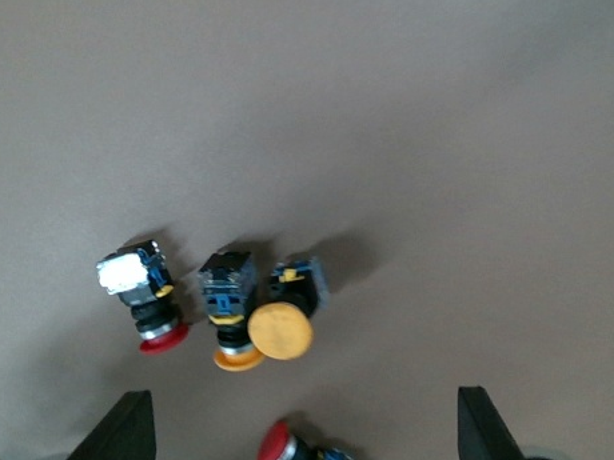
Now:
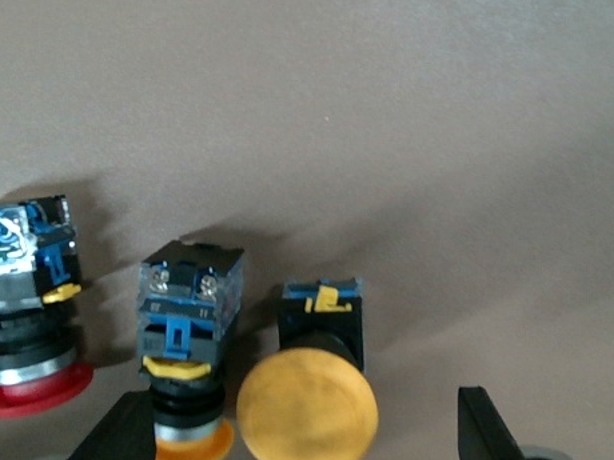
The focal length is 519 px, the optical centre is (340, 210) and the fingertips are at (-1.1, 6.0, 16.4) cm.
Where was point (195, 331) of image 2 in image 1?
[231, 300]
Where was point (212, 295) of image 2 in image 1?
[235, 281]
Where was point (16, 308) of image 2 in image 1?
[145, 302]
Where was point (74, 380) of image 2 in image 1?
[179, 333]
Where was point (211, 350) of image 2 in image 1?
[241, 307]
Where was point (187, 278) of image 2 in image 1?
[221, 275]
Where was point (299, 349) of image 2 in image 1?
[270, 303]
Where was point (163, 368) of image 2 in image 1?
[220, 320]
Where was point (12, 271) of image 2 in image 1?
[138, 285]
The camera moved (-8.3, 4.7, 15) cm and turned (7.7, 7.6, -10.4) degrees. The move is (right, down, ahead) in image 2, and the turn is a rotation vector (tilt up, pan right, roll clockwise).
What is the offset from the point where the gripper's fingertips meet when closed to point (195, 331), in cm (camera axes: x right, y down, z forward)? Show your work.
Match in image 1: (231, 300)
Lens distortion: small
With the camera's turn undone = (231, 300) rotated by (-7.7, -7.6, 10.4) degrees = (130, 349)
Disparity in x = 130 - 195 = -65 px
Pixels from centre = 130 - 340 = -210 px
Depth = (focal length · move right - pixels from centre · move ahead) / disparity = (519 · (-8.3) - (-210) · 15) / (-65) = (-4307.7 - (-3150)) / (-65) = -1157.7 / (-65) = 17.8 cm
Right of the camera = (x - centre x) · depth / focal length = (195 - 340) · 17.8 / 519 = -5.0 cm
Down from the camera = (y - centre y) · depth / focal length = (331 - 210) · 17.8 / 519 = 4.1 cm
Offset = (right, down, depth) - fingertips = (-5.0, 4.1, 17.8) - (-1.1, 6.0, 16.4) = (-3.9, -1.9, 1.4) cm
Would the fingertips close on that exact spot? no
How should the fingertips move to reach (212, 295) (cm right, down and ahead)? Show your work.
Match in image 1: (235, 281)
Lens distortion: small
With the camera's turn undone = (235, 281) rotated by (-7.7, -7.6, 10.4) degrees = (139, 330)
Disparity in x = 139 - 212 = -73 px
Pixels from centre = 139 - 340 = -201 px
Depth = (focal length · move right - pixels from centre · move ahead) / disparity = (519 · (-8.3) - (-201) · 15) / (-73) = (-4307.7 - (-3015)) / (-73) = -1292.7 / (-73) = 17.7 cm
Right of the camera = (x - centre x) · depth / focal length = (212 - 340) · 17.7 / 519 = -4.4 cm
Down from the camera = (y - centre y) · depth / focal length = (295 - 210) · 17.7 / 519 = 2.9 cm
Offset = (right, down, depth) - fingertips = (-4.4, 2.9, 17.7) - (-1.1, 6.0, 16.4) = (-3.3, -3.1, 1.3) cm
Would the fingertips close on that exact spot? no
